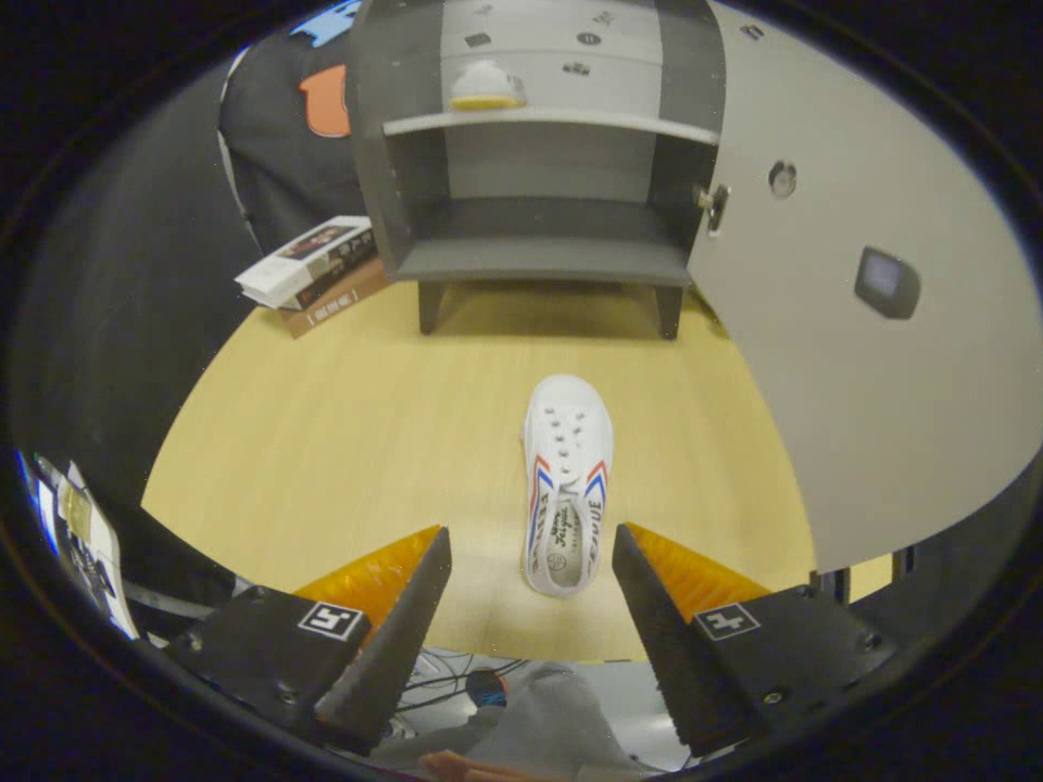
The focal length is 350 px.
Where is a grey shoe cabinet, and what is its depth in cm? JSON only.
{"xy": [532, 163], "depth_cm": 48.6}
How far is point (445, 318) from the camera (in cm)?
51.3
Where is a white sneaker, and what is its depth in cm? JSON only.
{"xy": [565, 477], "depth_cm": 28.4}
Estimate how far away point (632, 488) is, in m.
0.326
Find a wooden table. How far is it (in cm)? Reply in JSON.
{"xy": [343, 436], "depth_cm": 36.4}
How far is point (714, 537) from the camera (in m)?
0.281
